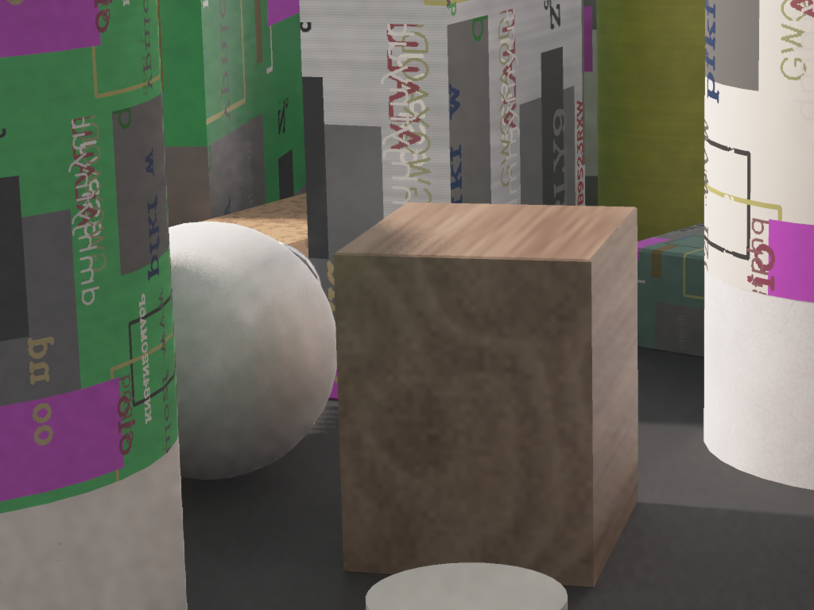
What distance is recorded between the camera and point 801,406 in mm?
463

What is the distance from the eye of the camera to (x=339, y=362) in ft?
1.355

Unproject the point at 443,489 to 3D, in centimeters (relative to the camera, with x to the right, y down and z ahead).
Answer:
(0.7, 3.4, 41.3)

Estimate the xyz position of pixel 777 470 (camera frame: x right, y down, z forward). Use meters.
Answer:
(0.078, 0.035, 0.470)

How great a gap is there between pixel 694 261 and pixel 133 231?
252 millimetres

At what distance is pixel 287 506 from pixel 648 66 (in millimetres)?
244

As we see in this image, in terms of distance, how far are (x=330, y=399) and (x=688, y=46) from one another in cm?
17.6

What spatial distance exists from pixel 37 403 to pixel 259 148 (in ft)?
1.062

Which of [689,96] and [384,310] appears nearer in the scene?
[384,310]

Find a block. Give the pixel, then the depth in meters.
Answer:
[488,388], 0.407 meters

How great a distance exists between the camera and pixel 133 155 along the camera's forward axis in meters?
0.344

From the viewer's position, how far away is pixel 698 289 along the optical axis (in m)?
0.571

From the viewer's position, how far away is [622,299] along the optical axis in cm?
43.1

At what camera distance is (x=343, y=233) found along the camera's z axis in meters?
0.532

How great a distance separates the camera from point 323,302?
18.68 inches

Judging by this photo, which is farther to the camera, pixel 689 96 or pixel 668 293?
pixel 689 96

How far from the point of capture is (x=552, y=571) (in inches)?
16.20

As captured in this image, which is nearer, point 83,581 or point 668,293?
point 83,581
